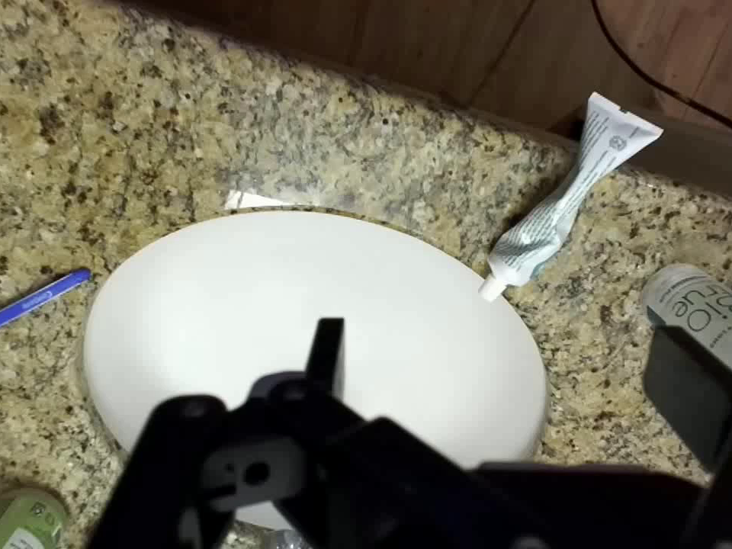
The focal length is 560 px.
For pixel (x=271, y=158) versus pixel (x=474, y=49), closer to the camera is pixel (x=271, y=158).
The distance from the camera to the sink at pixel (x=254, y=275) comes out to 0.46m.
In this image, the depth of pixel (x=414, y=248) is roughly 0.45m.
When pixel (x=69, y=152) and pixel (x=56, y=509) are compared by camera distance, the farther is pixel (x=56, y=509).
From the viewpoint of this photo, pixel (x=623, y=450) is 0.52m away.
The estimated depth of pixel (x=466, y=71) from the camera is 1.18m.
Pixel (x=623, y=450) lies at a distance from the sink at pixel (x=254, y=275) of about 0.38m.
